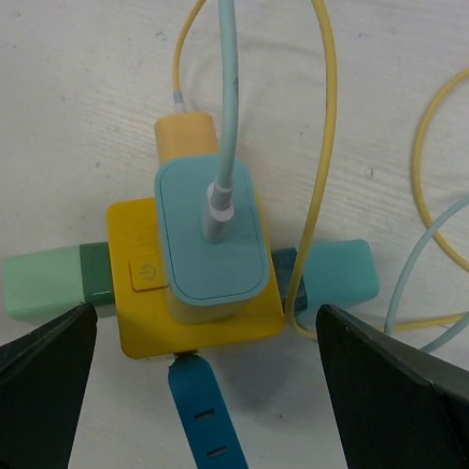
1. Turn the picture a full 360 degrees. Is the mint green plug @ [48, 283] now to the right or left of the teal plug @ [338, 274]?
Left.
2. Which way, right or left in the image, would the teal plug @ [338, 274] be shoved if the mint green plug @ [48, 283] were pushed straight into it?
Right.
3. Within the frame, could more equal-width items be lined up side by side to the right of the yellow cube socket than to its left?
Yes.
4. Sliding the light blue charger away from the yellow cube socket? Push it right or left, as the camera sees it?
Right.
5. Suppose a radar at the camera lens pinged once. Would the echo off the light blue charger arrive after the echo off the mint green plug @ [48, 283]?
No.
